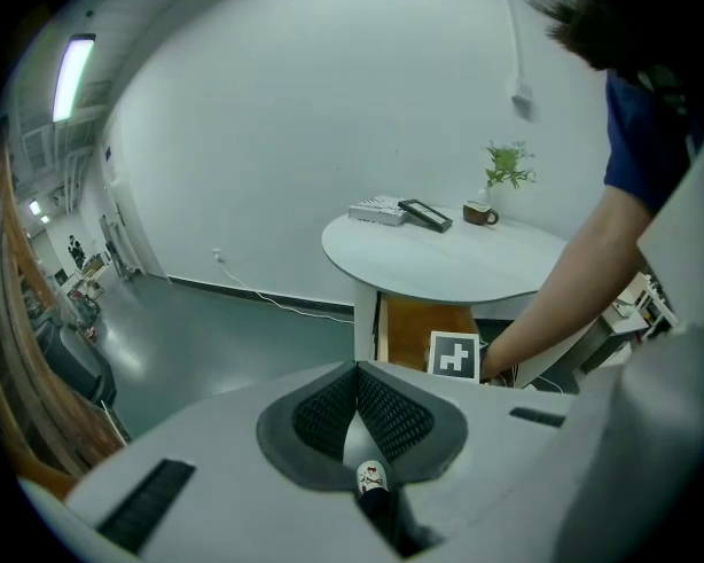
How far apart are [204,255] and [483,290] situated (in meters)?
1.696

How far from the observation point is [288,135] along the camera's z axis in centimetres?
60.6

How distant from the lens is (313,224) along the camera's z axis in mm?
849

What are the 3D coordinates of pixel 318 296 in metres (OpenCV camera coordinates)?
(-0.228, 0.101, 1.153)

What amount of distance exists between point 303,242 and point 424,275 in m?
0.782

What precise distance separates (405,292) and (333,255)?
0.543 feet

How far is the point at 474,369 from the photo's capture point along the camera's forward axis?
17.5 cm

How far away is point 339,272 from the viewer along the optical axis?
0.999m

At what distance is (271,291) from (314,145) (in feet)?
3.310

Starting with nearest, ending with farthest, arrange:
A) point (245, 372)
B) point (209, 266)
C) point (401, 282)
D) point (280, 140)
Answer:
point (401, 282) < point (280, 140) < point (245, 372) < point (209, 266)

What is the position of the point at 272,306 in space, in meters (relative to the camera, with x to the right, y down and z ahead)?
(-0.623, 0.199, 1.277)

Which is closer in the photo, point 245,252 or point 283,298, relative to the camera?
point 245,252

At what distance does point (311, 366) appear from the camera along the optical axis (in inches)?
36.17

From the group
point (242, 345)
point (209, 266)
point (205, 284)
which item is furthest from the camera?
point (205, 284)

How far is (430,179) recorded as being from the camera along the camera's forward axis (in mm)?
623

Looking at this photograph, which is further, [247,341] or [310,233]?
[247,341]

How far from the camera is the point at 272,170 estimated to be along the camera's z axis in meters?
0.710

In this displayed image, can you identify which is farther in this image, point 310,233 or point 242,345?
point 242,345

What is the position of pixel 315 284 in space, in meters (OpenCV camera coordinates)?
(-0.231, 0.022, 1.094)

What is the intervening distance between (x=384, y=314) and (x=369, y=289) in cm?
8.5

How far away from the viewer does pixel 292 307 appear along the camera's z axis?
1.246 m

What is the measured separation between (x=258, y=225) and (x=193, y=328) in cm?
103.8

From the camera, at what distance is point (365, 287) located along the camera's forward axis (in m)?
0.460
